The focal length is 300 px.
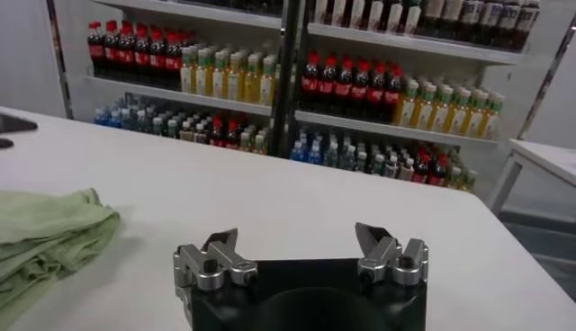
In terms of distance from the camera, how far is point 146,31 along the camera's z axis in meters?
1.32

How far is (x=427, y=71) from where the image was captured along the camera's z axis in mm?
1463

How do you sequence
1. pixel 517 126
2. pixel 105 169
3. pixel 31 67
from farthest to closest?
pixel 31 67
pixel 517 126
pixel 105 169

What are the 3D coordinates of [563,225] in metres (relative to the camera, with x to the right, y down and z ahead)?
(1.936, 0.397, 2.102)

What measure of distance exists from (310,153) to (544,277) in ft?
3.35

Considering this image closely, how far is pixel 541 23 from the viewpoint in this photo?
1.13m

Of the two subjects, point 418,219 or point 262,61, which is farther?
point 262,61

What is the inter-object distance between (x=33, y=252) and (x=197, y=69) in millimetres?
1132

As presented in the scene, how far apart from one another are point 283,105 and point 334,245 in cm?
89.8

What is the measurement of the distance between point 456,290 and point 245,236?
0.27 metres

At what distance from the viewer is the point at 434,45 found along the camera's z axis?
1149 mm

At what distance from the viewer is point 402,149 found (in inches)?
56.91

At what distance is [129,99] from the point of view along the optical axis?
1.59 meters

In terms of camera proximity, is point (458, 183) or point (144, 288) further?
point (458, 183)

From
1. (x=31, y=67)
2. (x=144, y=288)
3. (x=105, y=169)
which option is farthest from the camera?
(x=31, y=67)

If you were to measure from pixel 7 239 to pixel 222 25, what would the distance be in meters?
1.41

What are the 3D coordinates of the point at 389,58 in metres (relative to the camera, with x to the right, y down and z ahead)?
(0.473, -0.532, 1.433)

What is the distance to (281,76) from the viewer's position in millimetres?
1166

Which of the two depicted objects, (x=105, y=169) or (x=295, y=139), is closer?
(x=105, y=169)

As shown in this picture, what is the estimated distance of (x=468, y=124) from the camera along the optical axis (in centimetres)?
126.2

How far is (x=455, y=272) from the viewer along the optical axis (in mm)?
393

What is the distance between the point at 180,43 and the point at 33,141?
90.7 cm

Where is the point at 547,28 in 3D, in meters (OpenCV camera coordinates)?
(0.942, -0.518, 1.089)
